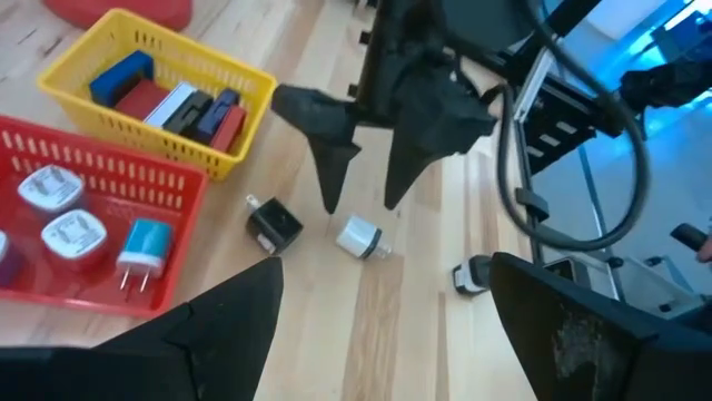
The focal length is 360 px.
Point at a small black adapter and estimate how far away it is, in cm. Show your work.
Location: (274, 224)
Edge pixels: (252, 237), (284, 204)
Apparent size = √((284 - 252)² + (237 - 204)²) = 46 px
Real size ≈ 3.9 cm
Depth = focal length · real size / apparent size = 360 · 3.9 / 46 = 30.5 cm
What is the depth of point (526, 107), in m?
0.629
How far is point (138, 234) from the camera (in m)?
0.258
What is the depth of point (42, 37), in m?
0.338
